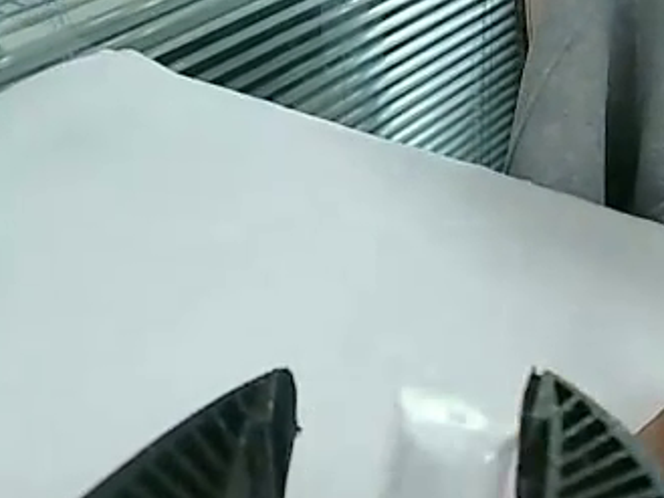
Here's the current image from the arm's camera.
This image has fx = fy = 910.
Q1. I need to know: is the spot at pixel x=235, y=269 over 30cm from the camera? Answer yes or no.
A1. yes

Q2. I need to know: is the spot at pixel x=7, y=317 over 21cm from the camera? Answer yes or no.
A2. yes

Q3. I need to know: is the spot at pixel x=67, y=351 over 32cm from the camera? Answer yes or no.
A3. yes

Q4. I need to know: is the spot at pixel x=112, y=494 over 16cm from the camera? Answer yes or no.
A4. no

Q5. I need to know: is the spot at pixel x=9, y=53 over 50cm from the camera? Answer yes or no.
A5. yes

